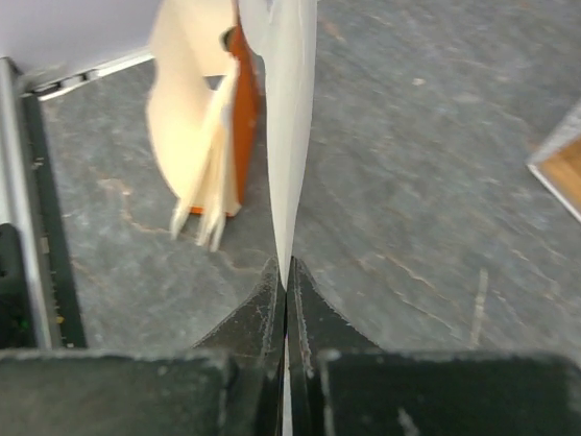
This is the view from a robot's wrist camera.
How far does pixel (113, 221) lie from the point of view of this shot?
About 419 mm.
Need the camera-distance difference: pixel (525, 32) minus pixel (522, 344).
It's 120 mm deeper.
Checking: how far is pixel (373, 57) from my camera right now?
474 mm.
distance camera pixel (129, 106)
Pixel (129, 106) sits about 469 mm away.
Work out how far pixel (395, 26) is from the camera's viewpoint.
Somewhere near 488 mm.
